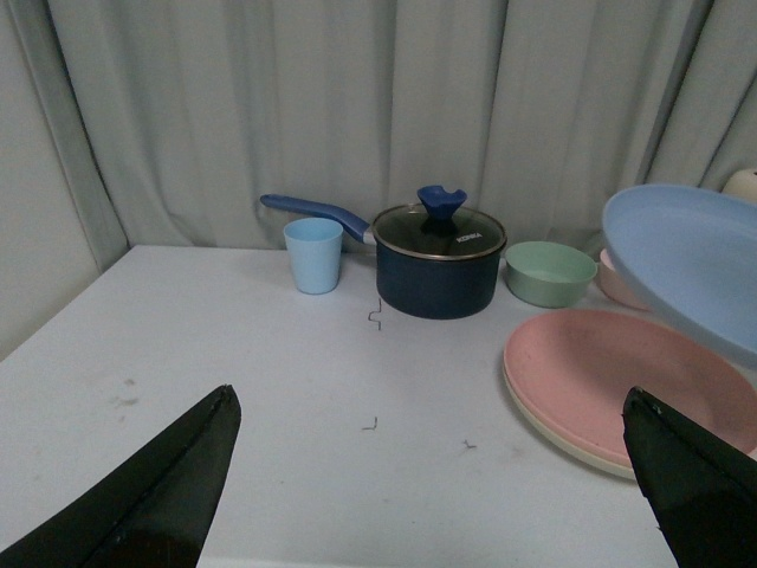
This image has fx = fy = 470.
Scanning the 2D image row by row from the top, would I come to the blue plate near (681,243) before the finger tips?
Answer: Yes
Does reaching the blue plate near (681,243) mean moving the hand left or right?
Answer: Right
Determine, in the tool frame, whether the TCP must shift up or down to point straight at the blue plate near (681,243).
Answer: Down
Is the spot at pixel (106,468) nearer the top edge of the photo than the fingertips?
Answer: No
